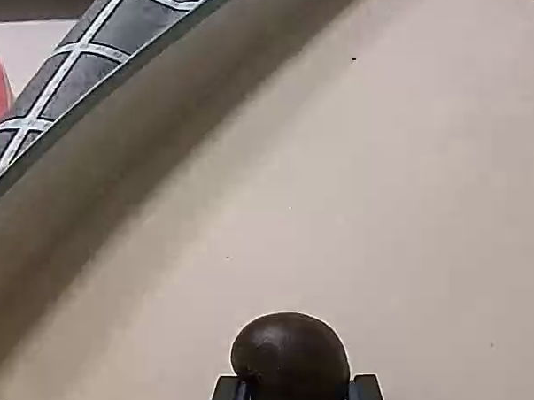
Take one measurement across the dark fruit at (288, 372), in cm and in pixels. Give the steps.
Real size ~ 2.2 cm
Endpoints: (249, 389), (344, 350)
Apparent size = sqrt((344 - 249)**2 + (389 - 350)**2) = 103 px
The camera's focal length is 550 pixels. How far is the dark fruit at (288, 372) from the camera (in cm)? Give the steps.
Depth = focal length * real size / apparent size = 550 * 2.2 / 103 = 11.7 cm
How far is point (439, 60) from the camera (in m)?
0.192
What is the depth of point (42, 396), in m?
0.132
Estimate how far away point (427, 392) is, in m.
0.130
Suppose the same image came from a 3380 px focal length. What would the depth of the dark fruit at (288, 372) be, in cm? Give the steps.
Depth = focal length * real size / apparent size = 3380 * 2.2 / 103 = 72.2 cm
